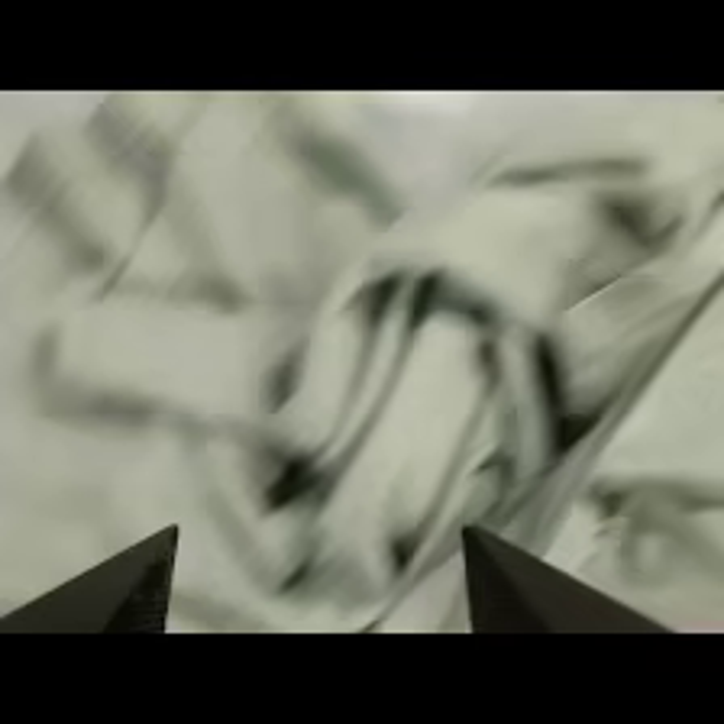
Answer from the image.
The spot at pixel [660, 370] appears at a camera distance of 35.2 cm.
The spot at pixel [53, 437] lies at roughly 31.3 cm from the camera.
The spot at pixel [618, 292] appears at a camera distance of 35.1 cm.
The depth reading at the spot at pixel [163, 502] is 32.0 cm.
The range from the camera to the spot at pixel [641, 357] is 35.2 cm.
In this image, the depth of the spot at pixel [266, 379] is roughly 32.8 cm.
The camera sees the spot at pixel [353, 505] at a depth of 33.3 cm.
